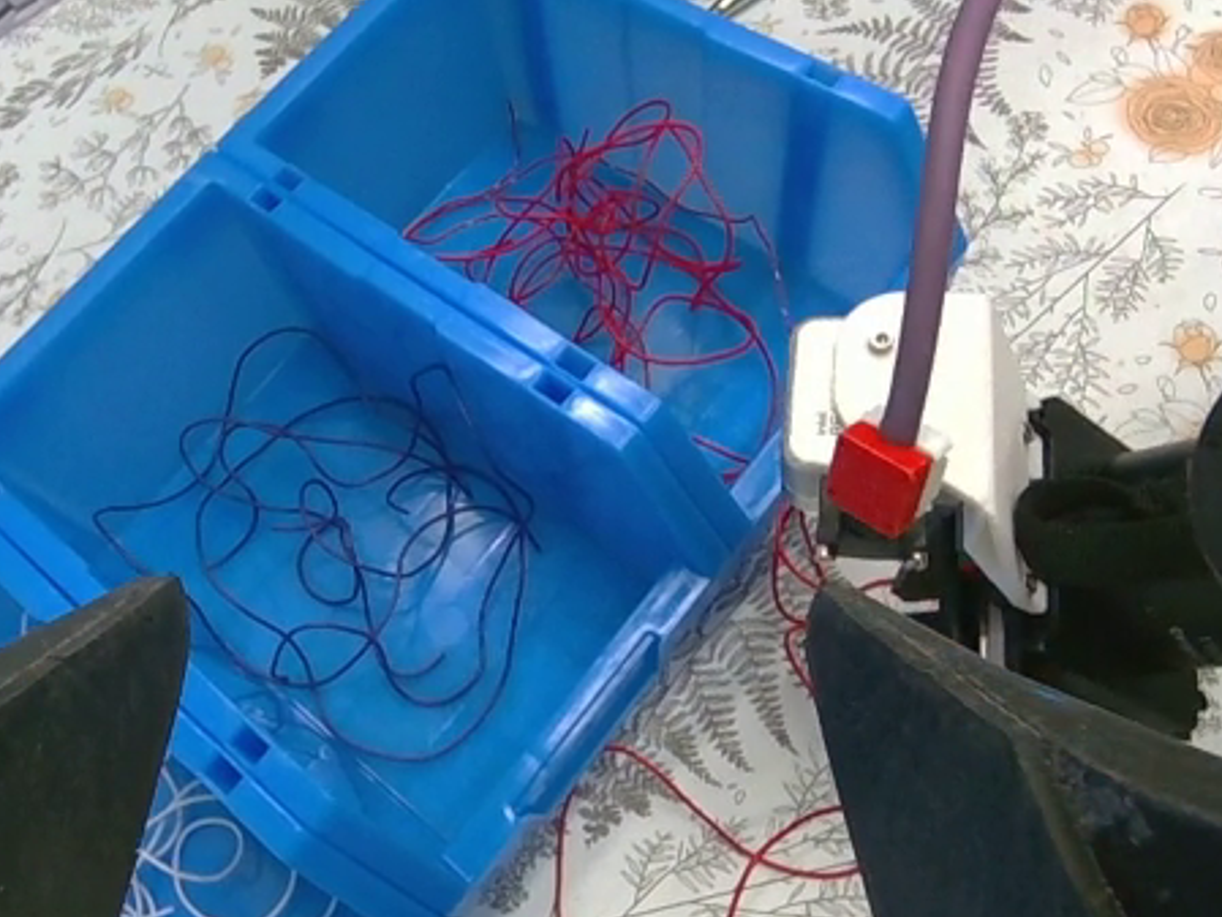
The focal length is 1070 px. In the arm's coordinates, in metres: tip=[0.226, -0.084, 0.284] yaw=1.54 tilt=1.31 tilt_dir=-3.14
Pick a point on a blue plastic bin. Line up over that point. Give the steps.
Blue plastic bin: at (72, 428)
Going straight down, the gripper lands at: (611, 831)
Error right in the picture ≈ -0.194 m
Error up in the picture ≈ 0.140 m
Picture right, in the arm's axes = (cos(yaw), sin(yaw)) = (cos(1.54), sin(1.54)) = (0.031, 1.000)
Picture up, in the arm's axes = (-sin(yaw), cos(yaw)) = (-1.000, 0.031)
Move = error right * picture right + error up * picture up = -0.194 * (0.031, 1.000) + 0.140 * (-1.000, 0.031) = (-0.146, -0.190) m
Goal = tip + move = (0.226, -0.084) + (-0.146, -0.190) = (0.080, -0.274) m
Length of the move = sqrt((-0.146)^2 + (-0.190)^2) = 0.240 m
Lined up before moving (within 0.02 m)? 0.240 >= 0.02, so no
